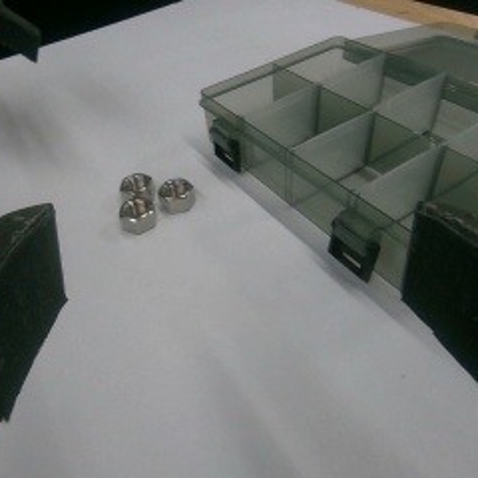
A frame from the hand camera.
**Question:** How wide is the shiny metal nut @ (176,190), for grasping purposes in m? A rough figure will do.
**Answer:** About 0.02 meters

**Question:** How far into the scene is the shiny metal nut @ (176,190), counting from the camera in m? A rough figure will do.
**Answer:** About 0.28 meters

